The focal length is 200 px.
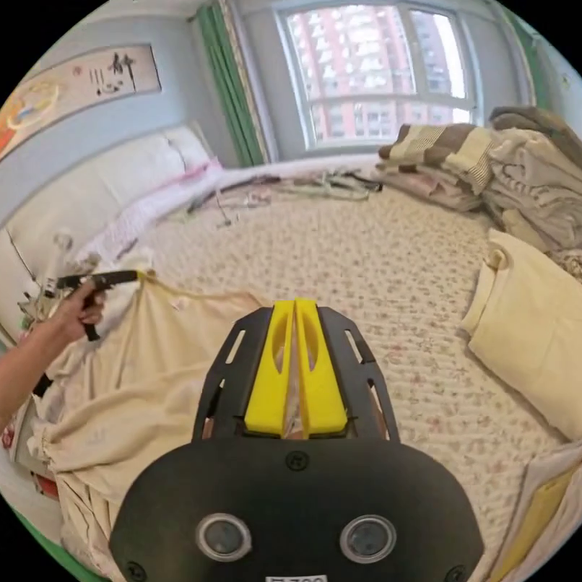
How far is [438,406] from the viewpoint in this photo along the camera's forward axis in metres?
0.151

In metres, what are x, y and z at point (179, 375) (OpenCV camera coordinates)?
(-0.154, 0.112, 0.238)

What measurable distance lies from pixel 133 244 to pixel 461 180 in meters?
1.407

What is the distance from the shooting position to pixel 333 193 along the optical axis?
25.41 inches

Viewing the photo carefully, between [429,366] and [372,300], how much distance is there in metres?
0.127

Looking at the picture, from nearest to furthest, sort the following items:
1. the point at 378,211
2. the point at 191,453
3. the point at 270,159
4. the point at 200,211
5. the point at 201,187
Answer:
the point at 191,453
the point at 378,211
the point at 200,211
the point at 201,187
the point at 270,159

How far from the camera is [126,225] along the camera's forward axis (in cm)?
97.1

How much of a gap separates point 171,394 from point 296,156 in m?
2.479

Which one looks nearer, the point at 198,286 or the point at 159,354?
the point at 159,354

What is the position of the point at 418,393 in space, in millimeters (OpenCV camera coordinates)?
(134, 105, 169)

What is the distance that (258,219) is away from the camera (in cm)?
64.6

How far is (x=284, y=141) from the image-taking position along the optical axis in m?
1.964

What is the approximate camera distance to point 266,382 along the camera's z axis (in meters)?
0.070

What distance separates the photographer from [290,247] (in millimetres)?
457

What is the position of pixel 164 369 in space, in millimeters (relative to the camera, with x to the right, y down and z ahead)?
(-188, 112, 252)

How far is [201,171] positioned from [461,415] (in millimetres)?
1995

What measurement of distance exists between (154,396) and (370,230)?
515 millimetres

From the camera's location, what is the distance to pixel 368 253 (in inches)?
14.78

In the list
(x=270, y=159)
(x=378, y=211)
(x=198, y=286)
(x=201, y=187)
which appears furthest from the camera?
(x=270, y=159)

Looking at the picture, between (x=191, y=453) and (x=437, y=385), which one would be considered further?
(x=437, y=385)

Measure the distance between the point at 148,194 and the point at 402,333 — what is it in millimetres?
1647

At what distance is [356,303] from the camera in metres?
0.290

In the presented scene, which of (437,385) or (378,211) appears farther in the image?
(378,211)
